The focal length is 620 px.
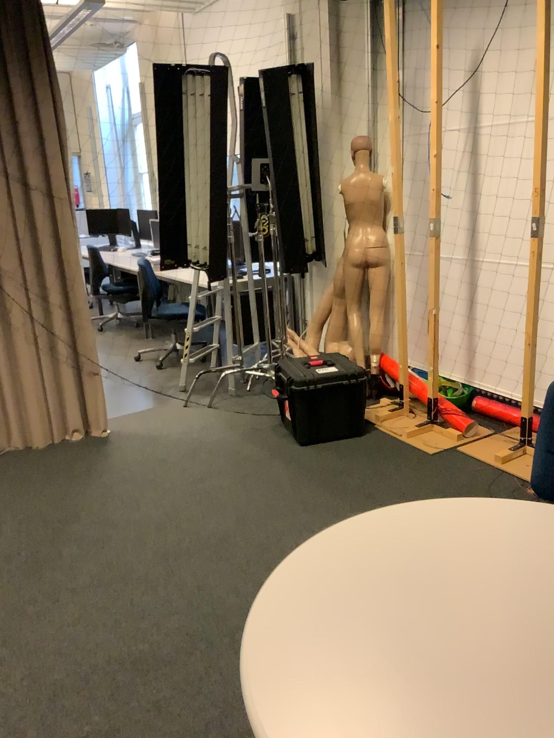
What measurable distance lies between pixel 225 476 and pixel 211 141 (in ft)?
7.14

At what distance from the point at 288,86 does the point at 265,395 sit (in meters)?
2.12

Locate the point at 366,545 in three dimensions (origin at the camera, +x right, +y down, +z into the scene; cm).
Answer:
(20, 41, 136)

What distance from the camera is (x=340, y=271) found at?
435cm

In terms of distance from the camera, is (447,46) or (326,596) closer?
(326,596)

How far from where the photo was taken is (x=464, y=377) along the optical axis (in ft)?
13.1

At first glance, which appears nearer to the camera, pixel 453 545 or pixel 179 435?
pixel 453 545

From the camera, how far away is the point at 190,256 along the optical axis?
4211mm

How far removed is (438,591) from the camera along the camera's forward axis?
120 centimetres

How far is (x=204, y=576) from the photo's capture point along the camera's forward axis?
97.2 inches

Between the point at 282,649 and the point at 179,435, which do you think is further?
the point at 179,435

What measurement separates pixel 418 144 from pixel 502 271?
34.0 inches

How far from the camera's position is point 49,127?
346 centimetres

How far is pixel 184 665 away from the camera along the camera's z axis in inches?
79.5

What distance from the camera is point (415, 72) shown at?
332 centimetres

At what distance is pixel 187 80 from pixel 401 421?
251 cm

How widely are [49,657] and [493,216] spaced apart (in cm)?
307

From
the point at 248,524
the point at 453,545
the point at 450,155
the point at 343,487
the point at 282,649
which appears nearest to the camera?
the point at 282,649

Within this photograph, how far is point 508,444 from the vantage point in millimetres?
3469

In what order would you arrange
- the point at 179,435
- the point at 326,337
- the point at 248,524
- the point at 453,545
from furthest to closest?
the point at 326,337 → the point at 179,435 → the point at 248,524 → the point at 453,545

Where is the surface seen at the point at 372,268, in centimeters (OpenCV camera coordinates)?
(65, -63, 415)

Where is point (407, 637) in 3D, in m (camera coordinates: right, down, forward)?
(0.23, 0.49, 1.08)

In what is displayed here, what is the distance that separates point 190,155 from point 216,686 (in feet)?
10.3
